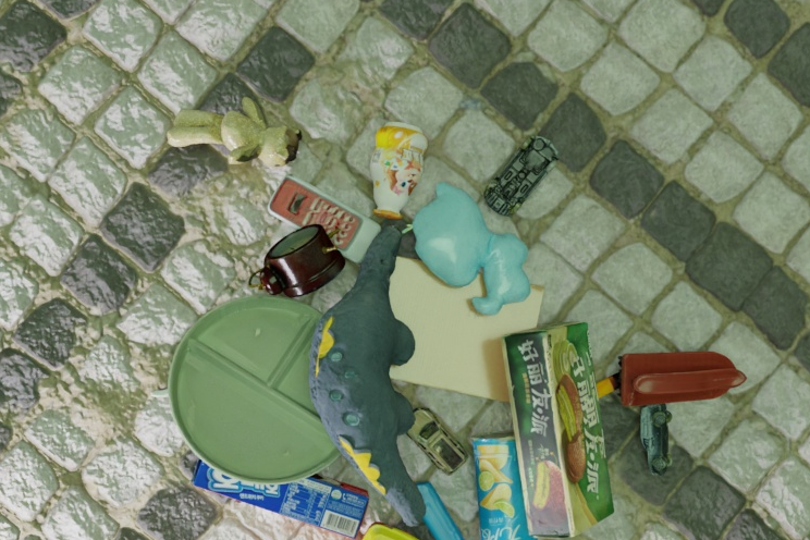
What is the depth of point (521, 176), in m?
1.184
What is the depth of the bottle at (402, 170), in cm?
118.0
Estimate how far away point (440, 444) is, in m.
1.192
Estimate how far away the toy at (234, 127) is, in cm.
117.8
